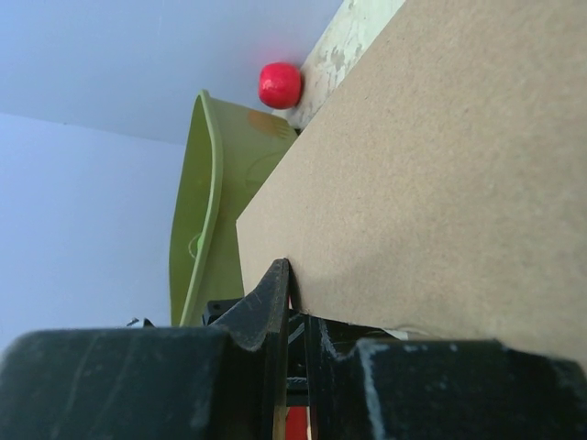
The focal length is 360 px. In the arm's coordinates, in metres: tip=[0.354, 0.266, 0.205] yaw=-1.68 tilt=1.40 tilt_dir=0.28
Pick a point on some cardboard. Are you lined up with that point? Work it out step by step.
Cardboard: pixel (425, 206)
Going straight down, the gripper lands at: (297, 268)
Gap right in the picture ≈ 0.080 m
Gap up in the picture ≈ 0.002 m
Picture right, in the arm's axes = (cos(yaw), sin(yaw)) = (cos(-1.68), sin(-1.68)) = (-0.109, -0.994)
Picture up, in the arm's axes = (-sin(yaw), cos(yaw)) = (0.994, -0.109)
Move = gap right · picture right + gap up · picture up = 0.080 · (-0.109, -0.994) + 0.002 · (0.994, -0.109) = (-0.007, -0.080) m
Goal = tip + move = (0.354, 0.266) + (-0.007, -0.080) = (0.347, 0.186) m
Distance to move = √((-0.007)² + (-0.080)²) = 0.080 m
Lined up (within 0.02 m)? 0.080 ≥ 0.02, so no
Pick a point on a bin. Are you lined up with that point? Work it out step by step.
Bin: pixel (237, 142)
Going straight down, the gripper lands at: (297, 268)
Gap right in the picture ≈ -0.268 m
Gap up in the picture ≈ 0.197 m
Picture right, in the arm's axes = (cos(yaw), sin(yaw)) = (cos(-1.68), sin(-1.68)) = (-0.109, -0.994)
Picture up, in the arm's axes = (-sin(yaw), cos(yaw)) = (0.994, -0.109)
Move = gap right · picture right + gap up · picture up = -0.268 · (-0.109, -0.994) + 0.197 · (0.994, -0.109) = (0.225, 0.245) m
Goal = tip + move = (0.354, 0.266) + (0.225, 0.245) = (0.579, 0.511) m
Distance to move = √(0.225² + 0.245²) = 0.333 m
Lined up (within 0.02 m)? 0.333 ≥ 0.02, so no
